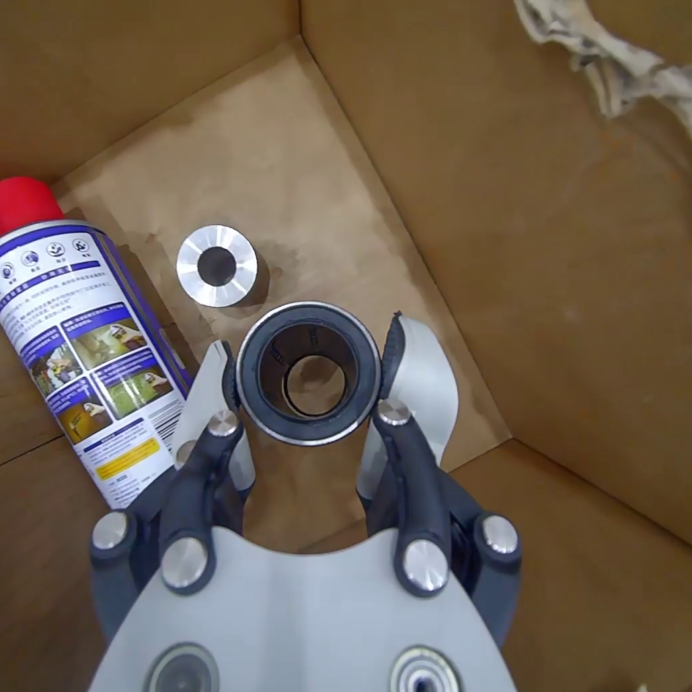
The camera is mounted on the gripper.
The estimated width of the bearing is 2 inches.
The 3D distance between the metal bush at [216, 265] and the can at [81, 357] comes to 3 inches.
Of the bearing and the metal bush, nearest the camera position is the bearing.
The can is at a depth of 5 inches.
